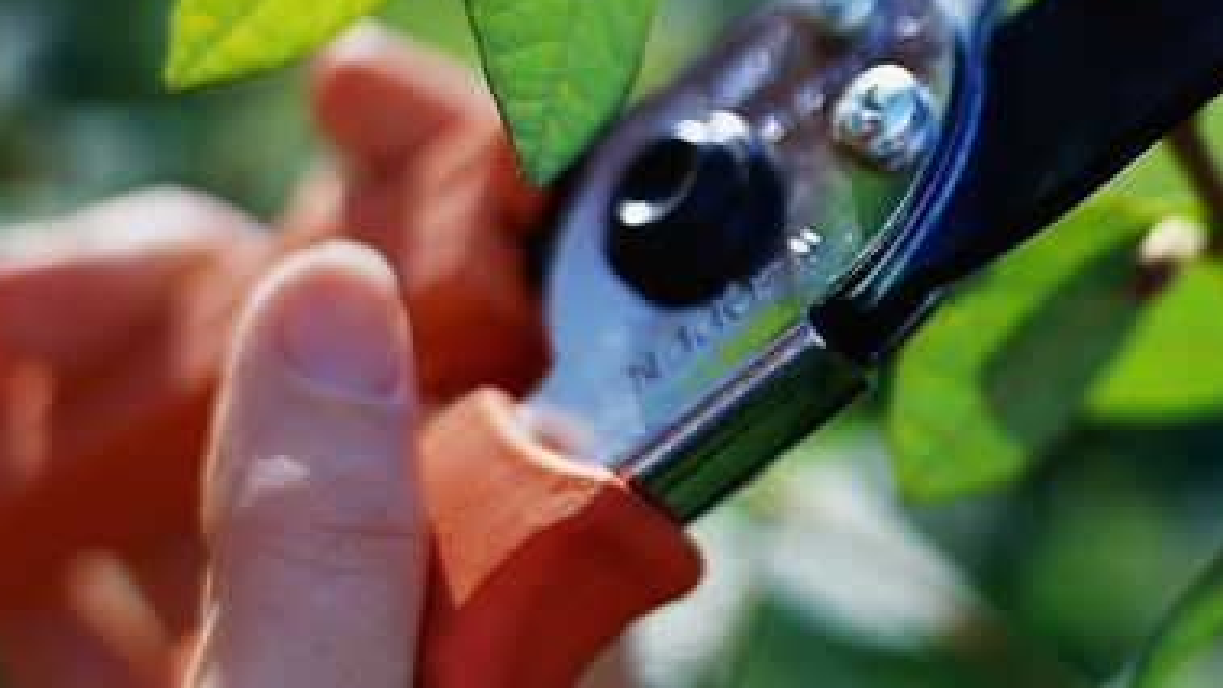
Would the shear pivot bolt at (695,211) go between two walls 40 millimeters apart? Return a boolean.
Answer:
true
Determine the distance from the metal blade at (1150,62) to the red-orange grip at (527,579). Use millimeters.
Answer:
71 millimeters
